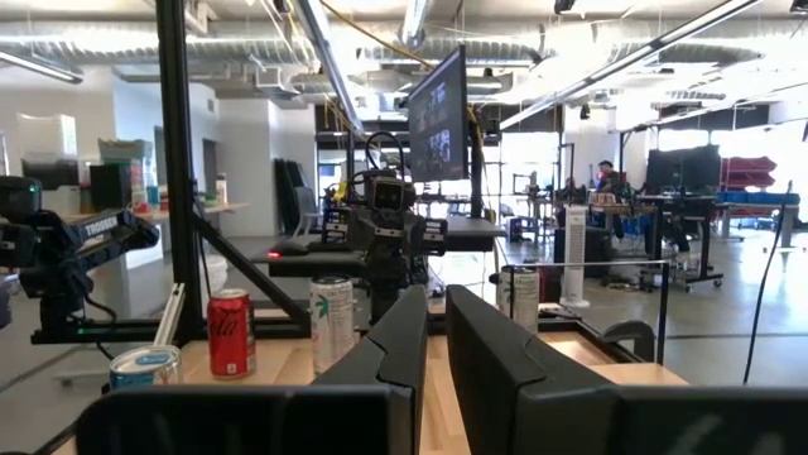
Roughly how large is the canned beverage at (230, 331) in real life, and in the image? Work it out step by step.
True size ≈ 12.6 cm
Edge pixels: (228, 289), (234, 376)
Apparent size = √((234 − 228)² + (376 − 289)²) = 87 px
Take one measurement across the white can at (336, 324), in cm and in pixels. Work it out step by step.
True size ≈ 5.4 cm
Edge pixels: (312, 326), (353, 323)
Apparent size = √((353 − 312)² + (326 − 323)²) = 41 px
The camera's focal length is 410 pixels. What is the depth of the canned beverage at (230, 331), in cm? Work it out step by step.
Depth = focal length × true size ÷ apparent size = 410 × 12.6 ÷ 87 = 59.4 cm
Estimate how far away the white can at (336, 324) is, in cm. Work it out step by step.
Depth = focal length × true size ÷ apparent size = 410 × 5.4 ÷ 41 = 54.0 cm
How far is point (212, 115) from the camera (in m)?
5.167
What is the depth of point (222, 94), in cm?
519.8
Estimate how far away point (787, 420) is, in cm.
3.6
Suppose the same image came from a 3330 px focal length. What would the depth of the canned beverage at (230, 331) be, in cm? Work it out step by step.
Depth = focal length × true size ÷ apparent size = 3330 × 12.6 ÷ 87 = 482.3 cm
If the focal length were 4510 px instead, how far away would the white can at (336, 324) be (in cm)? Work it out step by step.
Depth = focal length × true size ÷ apparent size = 4510 × 5.4 ÷ 41 = 594.0 cm
